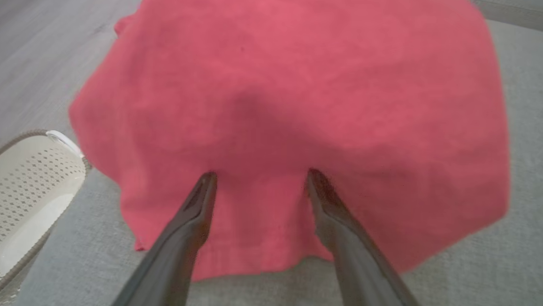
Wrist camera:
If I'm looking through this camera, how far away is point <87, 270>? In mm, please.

122 mm

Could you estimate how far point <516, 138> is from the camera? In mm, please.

151 mm

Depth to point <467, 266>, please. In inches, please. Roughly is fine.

4 in

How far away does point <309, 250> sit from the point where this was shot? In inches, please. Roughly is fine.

4 in

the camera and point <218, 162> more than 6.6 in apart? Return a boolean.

False

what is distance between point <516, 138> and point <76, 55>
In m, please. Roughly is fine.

1.12 m

